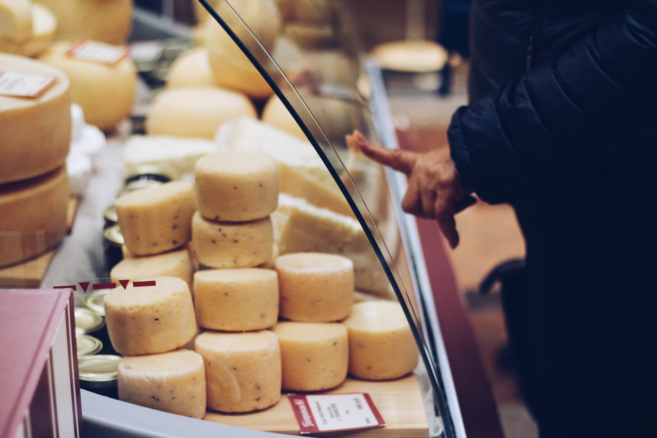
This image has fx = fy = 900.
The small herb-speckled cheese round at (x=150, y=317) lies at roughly thirty-seven inches from the camera.
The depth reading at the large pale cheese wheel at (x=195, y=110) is fifty-eight inches.
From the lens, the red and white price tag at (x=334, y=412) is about thirty-nine inches away.
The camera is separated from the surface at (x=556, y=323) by fifty-one inches.
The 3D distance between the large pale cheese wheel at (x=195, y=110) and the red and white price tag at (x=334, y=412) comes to twenty-six inches.
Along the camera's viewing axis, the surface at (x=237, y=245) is forty inches out.
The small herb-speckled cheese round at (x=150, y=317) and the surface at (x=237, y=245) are five inches apart.
